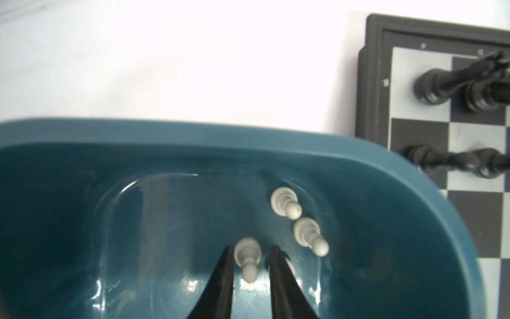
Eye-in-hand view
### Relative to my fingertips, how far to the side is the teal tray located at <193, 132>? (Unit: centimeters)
1.4 cm left

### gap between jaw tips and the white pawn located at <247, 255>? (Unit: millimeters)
7 mm

